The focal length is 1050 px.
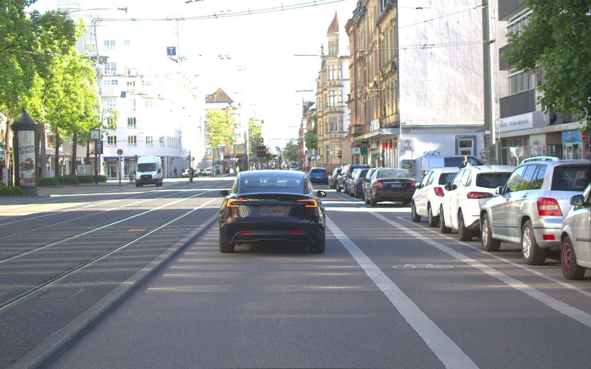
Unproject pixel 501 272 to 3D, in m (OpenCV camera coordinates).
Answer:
(2.96, 1.30, 15.03)

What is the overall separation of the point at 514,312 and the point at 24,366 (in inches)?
214

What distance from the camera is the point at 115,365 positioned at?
333 inches

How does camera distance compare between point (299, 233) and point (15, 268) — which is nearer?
point (15, 268)

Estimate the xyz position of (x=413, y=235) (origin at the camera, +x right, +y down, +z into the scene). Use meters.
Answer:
(2.54, 1.16, 22.34)

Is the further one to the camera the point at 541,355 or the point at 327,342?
the point at 327,342

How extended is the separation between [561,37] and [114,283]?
1912 centimetres

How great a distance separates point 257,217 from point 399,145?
198 ft

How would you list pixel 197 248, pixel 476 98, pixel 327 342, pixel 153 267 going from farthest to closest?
pixel 476 98, pixel 197 248, pixel 153 267, pixel 327 342

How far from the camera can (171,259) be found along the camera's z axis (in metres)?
16.3

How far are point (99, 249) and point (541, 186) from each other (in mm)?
7665

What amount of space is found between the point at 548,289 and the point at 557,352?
437 cm

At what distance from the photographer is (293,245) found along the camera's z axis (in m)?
17.4

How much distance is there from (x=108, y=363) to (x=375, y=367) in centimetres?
214

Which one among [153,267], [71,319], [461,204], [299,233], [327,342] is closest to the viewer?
[327,342]

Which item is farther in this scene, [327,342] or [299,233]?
[299,233]

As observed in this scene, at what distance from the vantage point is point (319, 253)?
59.0ft

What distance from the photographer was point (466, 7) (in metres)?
70.8

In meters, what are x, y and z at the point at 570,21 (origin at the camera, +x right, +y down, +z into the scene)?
(7.07, -4.03, 26.92)

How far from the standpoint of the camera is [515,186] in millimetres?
18087

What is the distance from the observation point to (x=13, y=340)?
30.2ft

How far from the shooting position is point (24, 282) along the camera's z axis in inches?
542

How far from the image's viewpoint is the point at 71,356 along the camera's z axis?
28.0 ft
